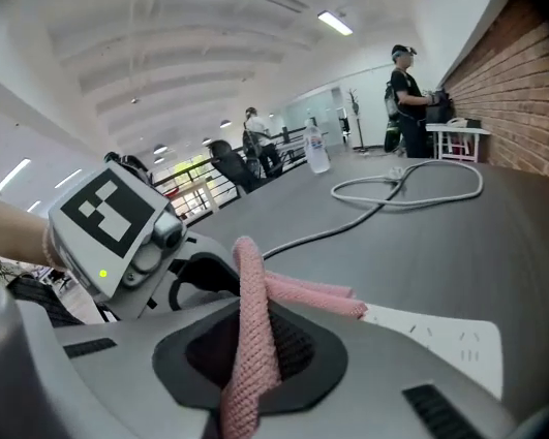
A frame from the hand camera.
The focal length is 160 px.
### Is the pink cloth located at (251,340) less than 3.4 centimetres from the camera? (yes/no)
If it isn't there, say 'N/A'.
No.

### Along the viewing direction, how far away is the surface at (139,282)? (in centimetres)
It's 8.6 centimetres away.

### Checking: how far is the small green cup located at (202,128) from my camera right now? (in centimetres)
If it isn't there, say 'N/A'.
N/A

